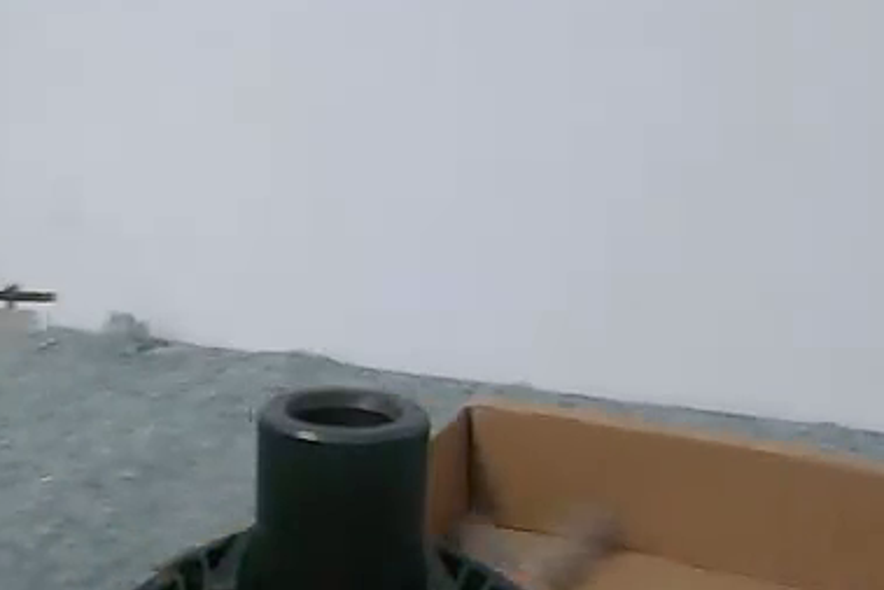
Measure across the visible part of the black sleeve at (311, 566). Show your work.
Actual size: about 2.1 cm
Edges: (240, 569), (428, 563)
Size in pixels = sqrt((428 - 240)^2 + (569 - 563)^2) = 188 px
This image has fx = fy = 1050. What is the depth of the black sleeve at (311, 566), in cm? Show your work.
Distance from the camera = focal length * actual size / size in pixels = 1050 * 2.1 / 188 = 11.7 cm
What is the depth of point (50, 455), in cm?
41.1
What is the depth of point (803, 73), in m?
0.363
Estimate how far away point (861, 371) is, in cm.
38.9
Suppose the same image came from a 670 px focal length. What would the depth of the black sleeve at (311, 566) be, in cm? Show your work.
Distance from the camera = focal length * actual size / size in pixels = 670 * 2.1 / 188 = 7.5 cm
